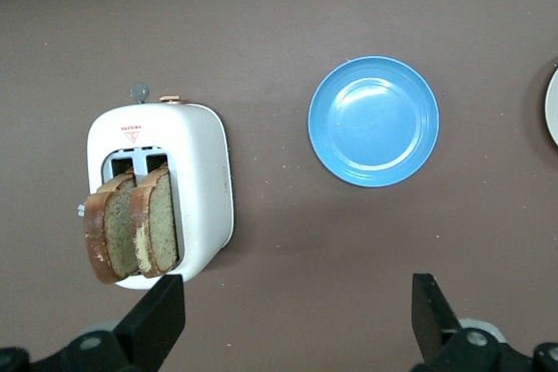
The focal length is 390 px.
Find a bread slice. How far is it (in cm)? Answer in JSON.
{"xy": [107, 221], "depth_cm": 39.1}
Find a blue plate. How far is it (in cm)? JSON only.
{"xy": [373, 120], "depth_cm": 60.6}
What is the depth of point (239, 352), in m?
0.63
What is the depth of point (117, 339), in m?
0.11
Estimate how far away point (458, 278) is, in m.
0.62
